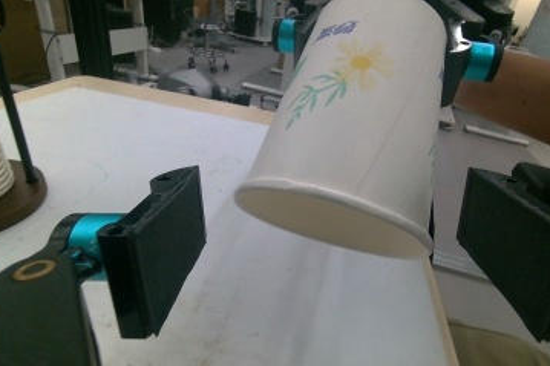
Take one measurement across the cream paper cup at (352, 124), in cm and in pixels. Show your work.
Physical span ~ 5.1 cm
Edges: (275, 119), (436, 130)
Span in pixels = sqrt((436 - 275)**2 + (130 - 119)**2) = 161 px
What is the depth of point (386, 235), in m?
0.093
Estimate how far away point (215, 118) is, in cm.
48.9
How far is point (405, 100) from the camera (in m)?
0.100
